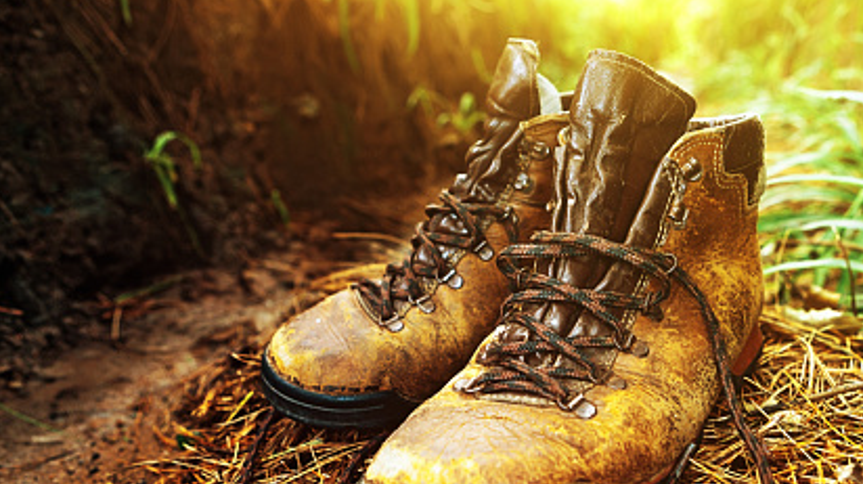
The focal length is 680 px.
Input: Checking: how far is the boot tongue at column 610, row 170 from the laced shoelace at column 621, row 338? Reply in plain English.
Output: My estimate is 0.077 m.
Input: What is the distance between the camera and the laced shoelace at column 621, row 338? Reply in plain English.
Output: Roughly 0.308 m from the viewpoint.
